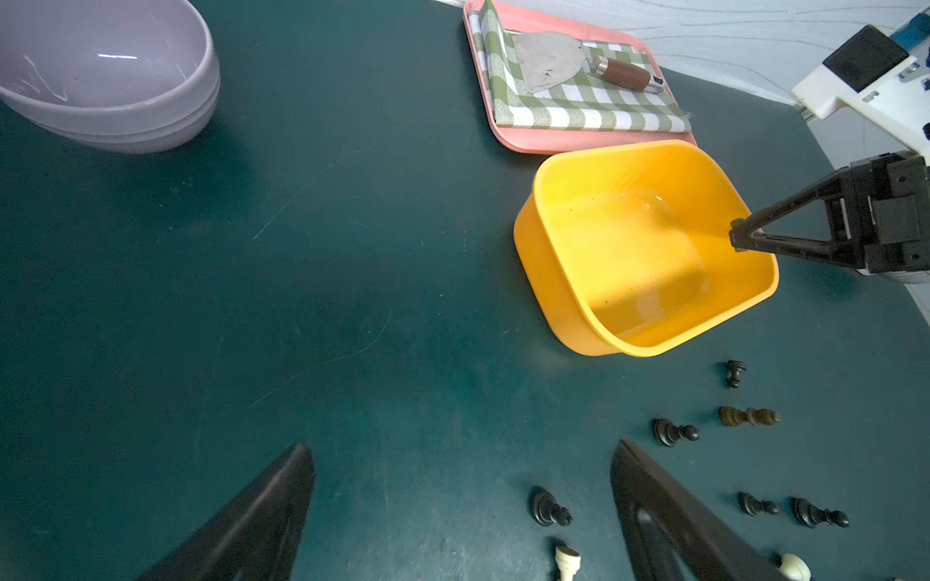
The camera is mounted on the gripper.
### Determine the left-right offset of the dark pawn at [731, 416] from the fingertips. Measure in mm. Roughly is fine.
Roughly 248 millimeters to the right for the dark pawn at [731, 416].

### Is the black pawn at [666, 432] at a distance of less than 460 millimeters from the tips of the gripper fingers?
yes

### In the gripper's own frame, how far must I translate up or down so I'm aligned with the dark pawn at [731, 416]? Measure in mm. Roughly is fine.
The up/down move of the end effector in its own frame that lines it up with the dark pawn at [731, 416] is 148 millimeters down.

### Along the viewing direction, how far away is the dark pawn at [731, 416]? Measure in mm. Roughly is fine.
The camera is 297 millimeters from the dark pawn at [731, 416].

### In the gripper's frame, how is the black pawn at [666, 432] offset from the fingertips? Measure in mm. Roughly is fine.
Measured from the fingertips in the end effector's frame, the black pawn at [666, 432] lies 171 millimeters to the right, 137 millimeters down and 126 millimeters forward.

